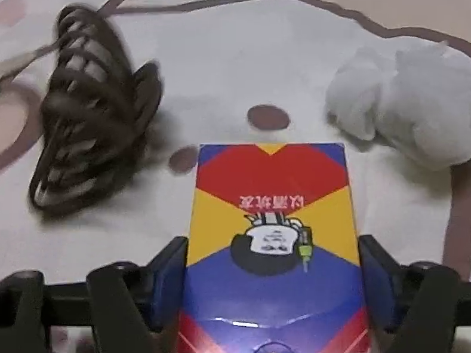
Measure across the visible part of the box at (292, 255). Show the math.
Real span ≈ 4.7 cm
Opposite edges: (187, 257), (358, 255)
Span in the image = √((358 - 187)² + (257 - 255)²) = 171 px
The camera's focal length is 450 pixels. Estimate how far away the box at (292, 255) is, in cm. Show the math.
Distance = focal length × real span / span in the image = 450 × 4.7 / 171 = 12.4 cm
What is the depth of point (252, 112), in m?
0.216
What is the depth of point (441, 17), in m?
0.271
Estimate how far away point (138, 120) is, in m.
0.175
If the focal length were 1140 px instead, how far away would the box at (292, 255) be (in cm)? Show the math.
Distance = focal length × real span / span in the image = 1140 × 4.7 / 171 = 31.3 cm
